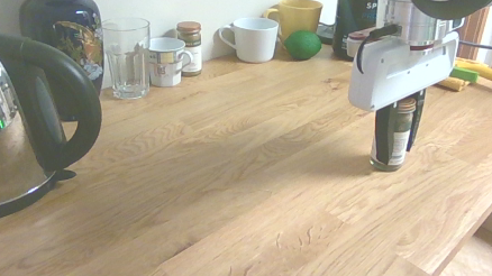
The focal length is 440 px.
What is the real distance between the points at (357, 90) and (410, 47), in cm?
8.8
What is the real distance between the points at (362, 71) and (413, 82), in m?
0.097
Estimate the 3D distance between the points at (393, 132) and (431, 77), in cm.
9.3
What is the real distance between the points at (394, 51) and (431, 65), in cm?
9.9
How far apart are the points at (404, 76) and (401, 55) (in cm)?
3.3
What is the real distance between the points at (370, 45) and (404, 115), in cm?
16.5
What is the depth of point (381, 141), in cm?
60.7
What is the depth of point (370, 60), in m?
0.509
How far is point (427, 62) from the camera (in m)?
0.580
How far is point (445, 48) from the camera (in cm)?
60.7
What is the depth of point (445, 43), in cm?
60.2
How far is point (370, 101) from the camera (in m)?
0.520
